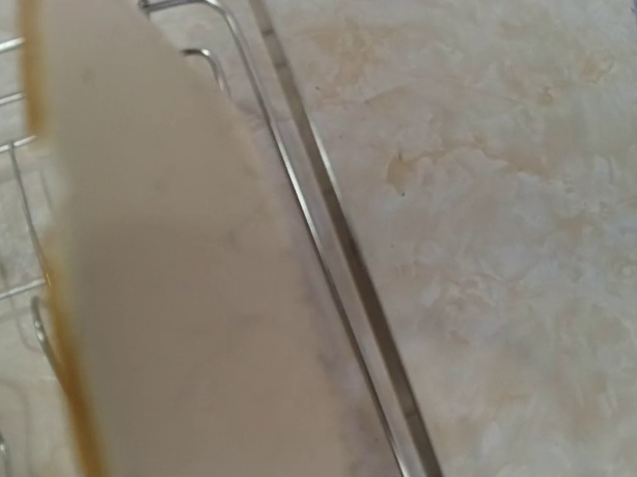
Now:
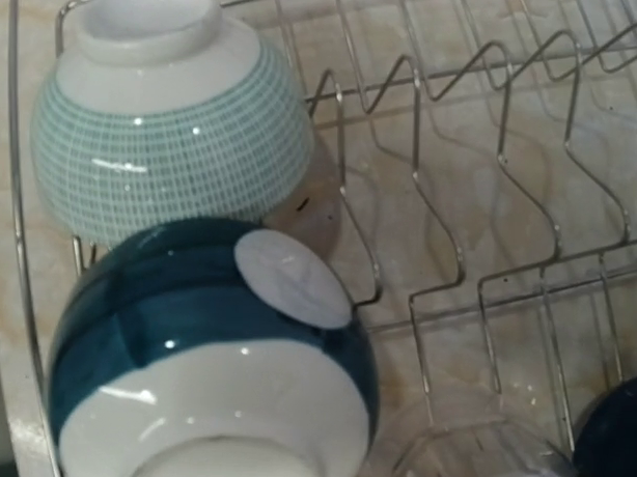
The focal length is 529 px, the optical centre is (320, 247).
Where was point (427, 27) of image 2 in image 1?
[12, 218]
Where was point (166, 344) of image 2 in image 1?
out of view
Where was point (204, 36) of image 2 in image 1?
out of view
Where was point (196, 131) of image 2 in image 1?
out of view
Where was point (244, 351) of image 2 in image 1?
out of view
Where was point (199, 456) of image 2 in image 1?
out of view
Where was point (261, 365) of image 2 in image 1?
out of view
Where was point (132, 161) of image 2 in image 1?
out of view
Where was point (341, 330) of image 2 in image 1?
out of view
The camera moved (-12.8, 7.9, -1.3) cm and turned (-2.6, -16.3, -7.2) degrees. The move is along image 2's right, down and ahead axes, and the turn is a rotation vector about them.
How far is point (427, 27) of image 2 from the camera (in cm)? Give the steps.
Match in image 1: (12, 218)
Lens distortion: too large to triangulate
Depth by eye ≈ 26.7 cm
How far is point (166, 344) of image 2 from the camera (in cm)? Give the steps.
Match in image 1: out of view, so can't triangulate
Depth by eye ≈ 12.7 cm
